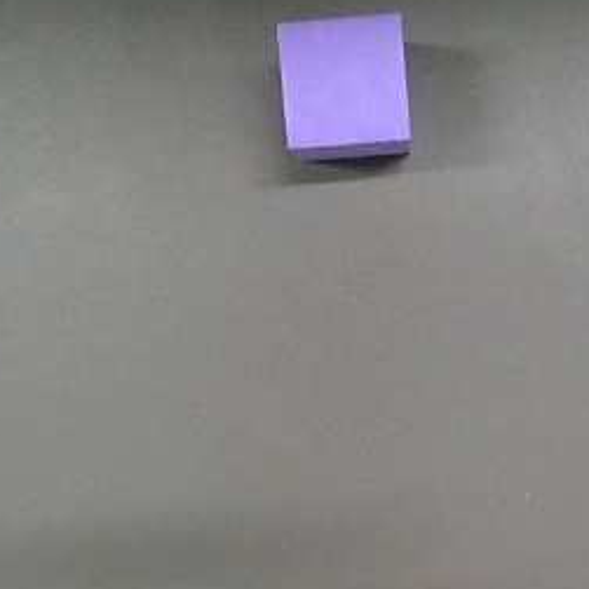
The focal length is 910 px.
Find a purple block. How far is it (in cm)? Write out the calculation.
Position in the image: (343, 64)
Endpoints: (338, 20), (350, 156)
Apparent span = √((350 - 338)² + (156 - 20)²) = 137 px
True span ≈ 6.4 cm
Depth = focal length × true span / apparent span = 910 × 6.4 / 137 = 42.5 cm
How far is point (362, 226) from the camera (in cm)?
51.7
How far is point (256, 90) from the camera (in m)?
0.504
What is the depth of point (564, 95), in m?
0.504
